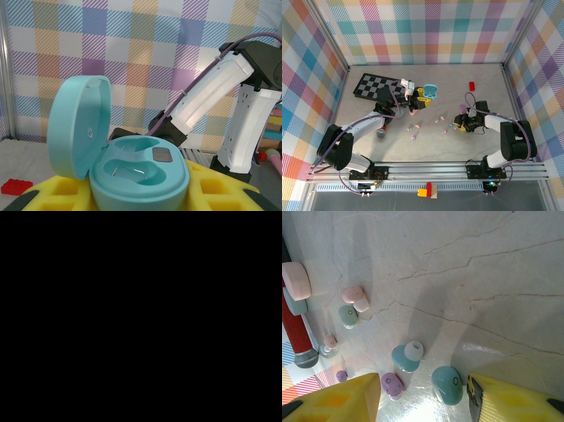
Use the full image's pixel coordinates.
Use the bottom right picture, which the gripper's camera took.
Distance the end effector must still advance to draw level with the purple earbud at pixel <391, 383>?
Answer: About 3.8 centimetres.
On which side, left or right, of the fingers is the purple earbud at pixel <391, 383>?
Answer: Left, as far as I can tell.
